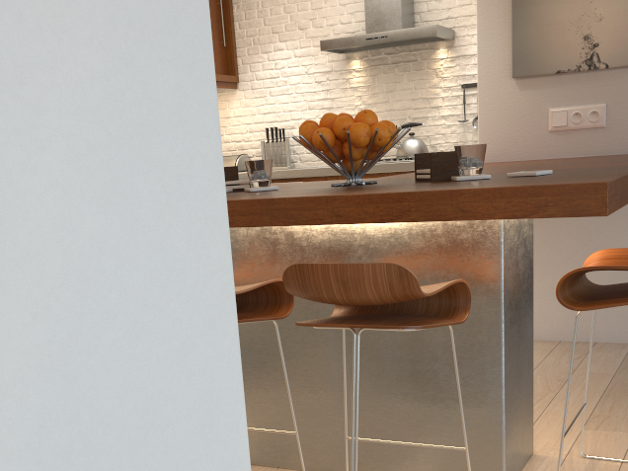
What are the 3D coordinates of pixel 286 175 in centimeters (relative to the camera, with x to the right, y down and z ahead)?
(-23, -49, 746)

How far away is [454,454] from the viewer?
2544 millimetres

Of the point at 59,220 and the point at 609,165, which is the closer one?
the point at 59,220

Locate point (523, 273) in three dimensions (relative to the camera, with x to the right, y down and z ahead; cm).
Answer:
(64, 12, 264)

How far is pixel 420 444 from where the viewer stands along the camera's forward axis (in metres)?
2.41

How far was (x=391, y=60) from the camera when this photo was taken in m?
7.61

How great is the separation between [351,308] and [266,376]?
514 mm

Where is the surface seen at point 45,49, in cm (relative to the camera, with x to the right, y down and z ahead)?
(-19, -13, 65)

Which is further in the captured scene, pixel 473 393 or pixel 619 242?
pixel 619 242

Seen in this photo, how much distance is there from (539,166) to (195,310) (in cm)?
272

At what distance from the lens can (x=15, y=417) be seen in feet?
1.96

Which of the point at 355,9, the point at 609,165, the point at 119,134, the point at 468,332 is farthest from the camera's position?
the point at 355,9

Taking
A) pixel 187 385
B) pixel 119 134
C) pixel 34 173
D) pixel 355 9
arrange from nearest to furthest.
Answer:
pixel 34 173
pixel 119 134
pixel 187 385
pixel 355 9

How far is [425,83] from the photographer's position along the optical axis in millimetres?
7496

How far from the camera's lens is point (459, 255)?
2.48 metres

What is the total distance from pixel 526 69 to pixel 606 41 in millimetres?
376

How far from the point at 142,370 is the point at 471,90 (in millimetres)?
6868

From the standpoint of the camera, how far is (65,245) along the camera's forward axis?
656 millimetres

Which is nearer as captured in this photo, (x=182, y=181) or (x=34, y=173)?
(x=34, y=173)

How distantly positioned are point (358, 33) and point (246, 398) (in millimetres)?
5374

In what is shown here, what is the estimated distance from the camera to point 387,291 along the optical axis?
2031 mm

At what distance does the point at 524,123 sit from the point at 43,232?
404 centimetres

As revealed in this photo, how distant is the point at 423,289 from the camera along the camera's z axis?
220cm
